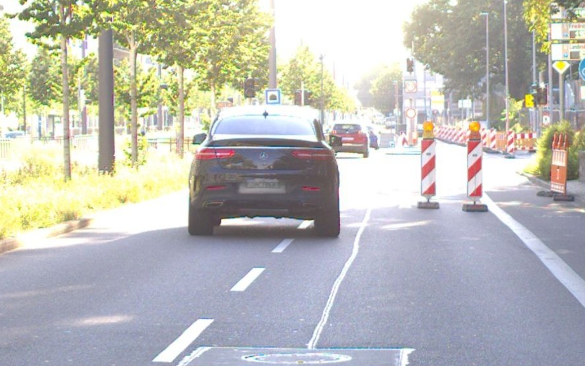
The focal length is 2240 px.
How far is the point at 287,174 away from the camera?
93.3 ft

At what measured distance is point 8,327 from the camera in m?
16.4

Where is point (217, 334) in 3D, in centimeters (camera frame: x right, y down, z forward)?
(-54, 109, 1631)

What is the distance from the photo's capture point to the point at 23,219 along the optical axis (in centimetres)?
2826

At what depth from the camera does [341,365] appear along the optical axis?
1428cm

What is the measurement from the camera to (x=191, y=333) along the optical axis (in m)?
16.3

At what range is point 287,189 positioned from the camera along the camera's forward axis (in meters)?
28.6

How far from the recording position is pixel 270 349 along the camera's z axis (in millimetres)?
15450

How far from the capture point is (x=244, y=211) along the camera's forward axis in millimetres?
29087

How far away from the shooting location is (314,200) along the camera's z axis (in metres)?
28.6
